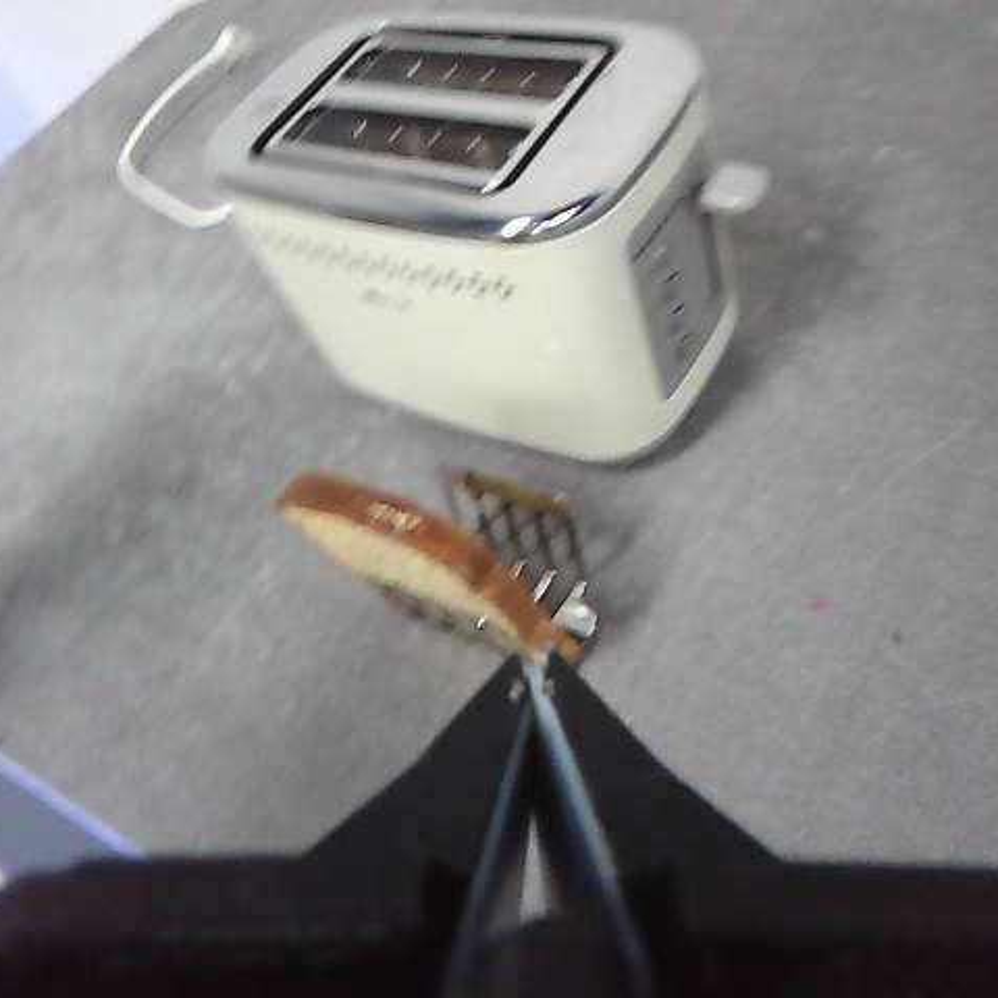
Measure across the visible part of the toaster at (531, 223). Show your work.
Actual size: about 27.6 cm
Edge pixels: (206, 155), (733, 266)
Size in the image = sqrt((733 - 206)^2 + (266 - 155)^2) = 539 px
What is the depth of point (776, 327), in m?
0.553
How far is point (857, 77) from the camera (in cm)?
66.9
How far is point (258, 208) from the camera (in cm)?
46.6
